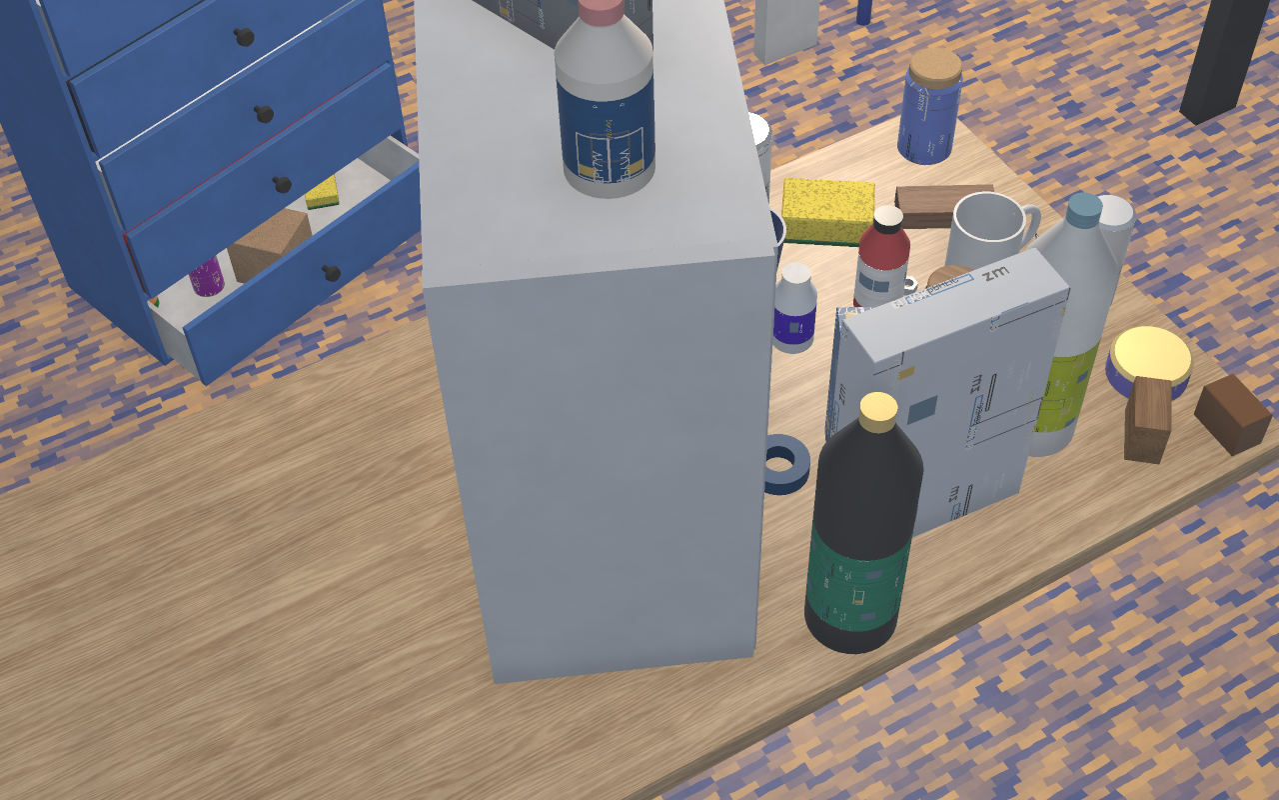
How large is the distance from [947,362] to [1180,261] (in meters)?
1.579

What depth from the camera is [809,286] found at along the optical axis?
1.744 meters

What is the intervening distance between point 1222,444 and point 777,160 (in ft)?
4.816

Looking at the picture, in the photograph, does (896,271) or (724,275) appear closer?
(724,275)

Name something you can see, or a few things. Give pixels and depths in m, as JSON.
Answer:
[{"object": "bottle", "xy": [862, 529], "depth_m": 1.409}]

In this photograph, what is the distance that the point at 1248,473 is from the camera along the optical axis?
171.1cm

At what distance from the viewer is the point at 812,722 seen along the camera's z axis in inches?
91.70

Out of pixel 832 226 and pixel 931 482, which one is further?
pixel 832 226

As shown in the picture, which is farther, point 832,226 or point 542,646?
point 832,226

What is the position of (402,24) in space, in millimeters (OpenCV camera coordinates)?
(-469, -741, 3325)

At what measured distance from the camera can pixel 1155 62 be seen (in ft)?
10.485

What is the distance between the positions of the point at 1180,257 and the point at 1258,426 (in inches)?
49.83

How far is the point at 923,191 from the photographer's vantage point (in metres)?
1.915

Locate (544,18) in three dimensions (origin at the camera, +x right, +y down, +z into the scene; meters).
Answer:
(-0.073, -0.290, 1.282)

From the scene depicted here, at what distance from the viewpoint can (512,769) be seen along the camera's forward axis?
4.916ft

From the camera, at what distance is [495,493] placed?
4.357 ft

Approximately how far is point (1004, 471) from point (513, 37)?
0.656 m

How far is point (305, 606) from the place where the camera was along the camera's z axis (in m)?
1.612
